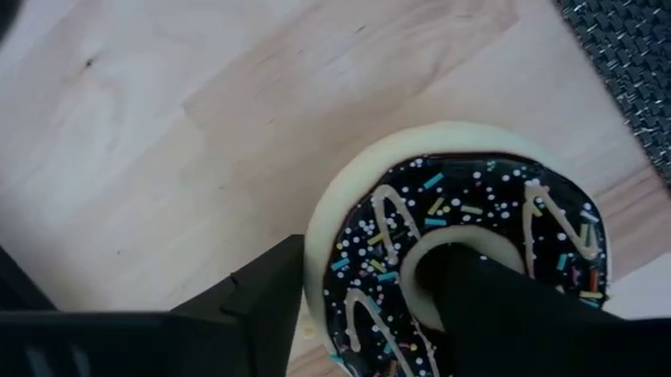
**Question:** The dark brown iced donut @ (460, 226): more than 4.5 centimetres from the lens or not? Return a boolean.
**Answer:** True

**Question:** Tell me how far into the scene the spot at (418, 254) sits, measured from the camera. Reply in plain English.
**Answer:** The estimated depth of the spot at (418, 254) from the camera is 8.5 centimetres.

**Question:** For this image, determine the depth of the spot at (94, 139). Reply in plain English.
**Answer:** The camera depth at the spot at (94, 139) is 9.9 centimetres.

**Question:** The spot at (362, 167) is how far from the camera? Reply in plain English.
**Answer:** From the lens, the spot at (362, 167) is about 8.6 centimetres away.

